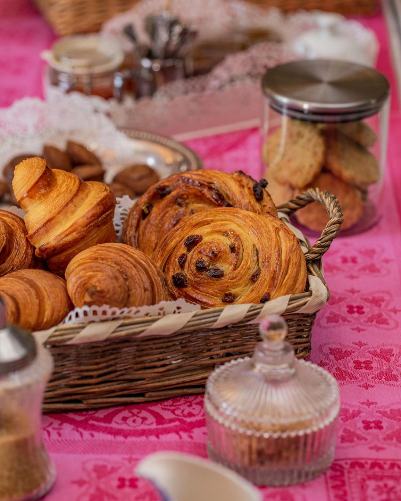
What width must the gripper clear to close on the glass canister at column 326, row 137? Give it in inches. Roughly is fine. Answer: 4 inches
